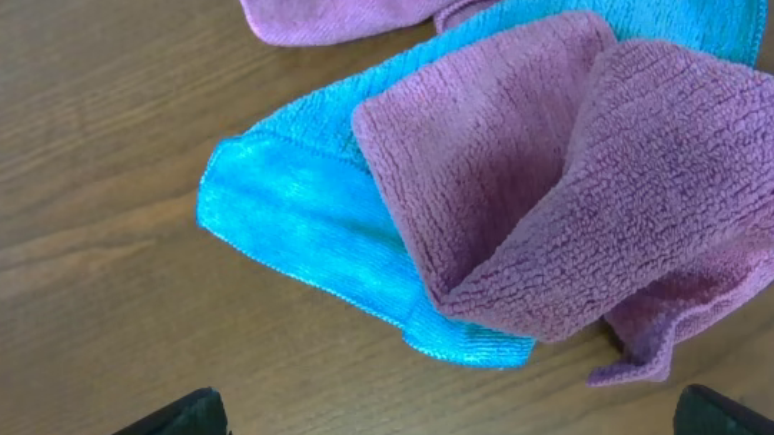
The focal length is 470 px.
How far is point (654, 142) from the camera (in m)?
0.14
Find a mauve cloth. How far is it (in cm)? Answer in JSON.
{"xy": [634, 219], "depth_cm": 14.4}
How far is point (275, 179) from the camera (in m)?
0.24
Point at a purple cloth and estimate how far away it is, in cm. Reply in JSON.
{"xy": [294, 22], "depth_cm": 25.1}
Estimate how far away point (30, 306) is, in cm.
25.6
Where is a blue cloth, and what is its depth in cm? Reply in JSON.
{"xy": [291, 203], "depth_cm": 24.2}
